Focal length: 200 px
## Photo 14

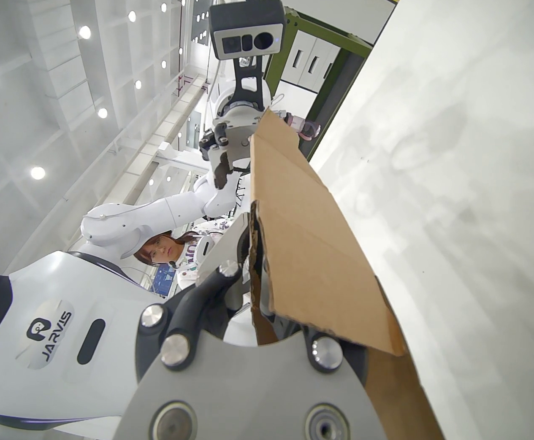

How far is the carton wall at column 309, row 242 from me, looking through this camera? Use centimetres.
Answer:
9.0 cm
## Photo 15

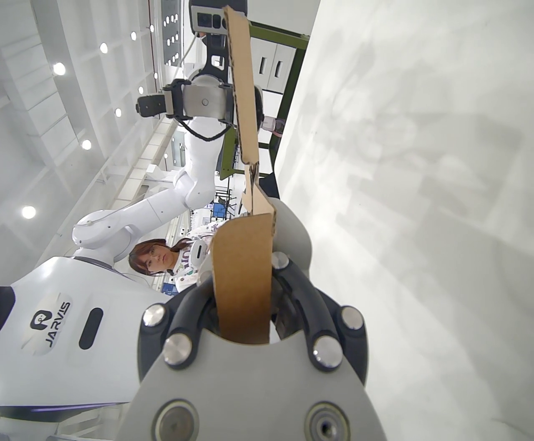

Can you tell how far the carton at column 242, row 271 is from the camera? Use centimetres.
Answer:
7.6 cm
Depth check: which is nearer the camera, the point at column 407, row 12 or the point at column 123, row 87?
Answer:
the point at column 407, row 12
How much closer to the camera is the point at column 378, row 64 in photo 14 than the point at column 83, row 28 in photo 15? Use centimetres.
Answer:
305.3 cm
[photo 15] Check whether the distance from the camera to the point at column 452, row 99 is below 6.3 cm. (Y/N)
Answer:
N
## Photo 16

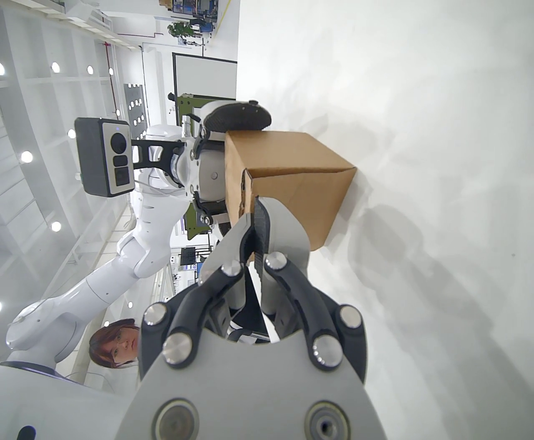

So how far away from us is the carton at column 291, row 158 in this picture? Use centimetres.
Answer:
13.3 cm
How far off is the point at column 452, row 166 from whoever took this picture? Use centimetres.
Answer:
7.6 cm
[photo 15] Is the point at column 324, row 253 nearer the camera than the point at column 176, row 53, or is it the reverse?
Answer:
the point at column 324, row 253
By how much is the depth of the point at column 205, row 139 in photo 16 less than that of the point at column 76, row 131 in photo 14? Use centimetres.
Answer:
332.4 cm
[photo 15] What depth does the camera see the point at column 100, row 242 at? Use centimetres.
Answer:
46.6 cm
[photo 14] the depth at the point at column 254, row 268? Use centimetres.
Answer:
9.6 cm
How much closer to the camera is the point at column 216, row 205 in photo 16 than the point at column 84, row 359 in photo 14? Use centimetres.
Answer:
8.1 cm
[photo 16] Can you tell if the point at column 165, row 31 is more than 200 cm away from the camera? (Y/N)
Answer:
Y
